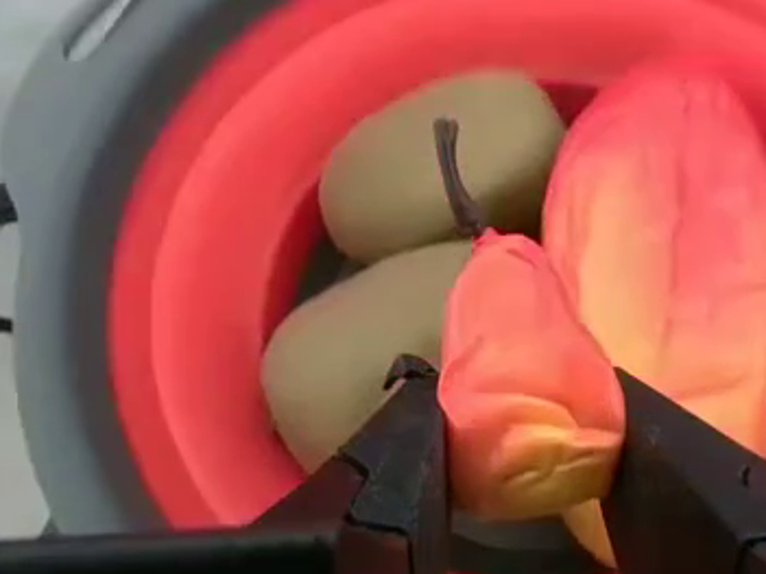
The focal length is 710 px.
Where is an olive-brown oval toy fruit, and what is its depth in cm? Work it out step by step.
Position in the image: (369, 319)
Endpoints: (273, 418), (464, 243)
Size in pixels = √((464 - 273)² + (418 - 243)²) = 259 px
Physical size ≈ 5.5 cm
Depth = focal length × physical size / size in pixels = 710 × 5.5 / 259 = 15.1 cm
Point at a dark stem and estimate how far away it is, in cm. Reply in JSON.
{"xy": [465, 208], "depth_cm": 16.8}
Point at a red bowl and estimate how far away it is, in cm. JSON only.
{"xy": [553, 1], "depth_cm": 18.4}
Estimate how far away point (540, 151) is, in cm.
17.4
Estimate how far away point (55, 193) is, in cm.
14.3
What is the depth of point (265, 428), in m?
0.152
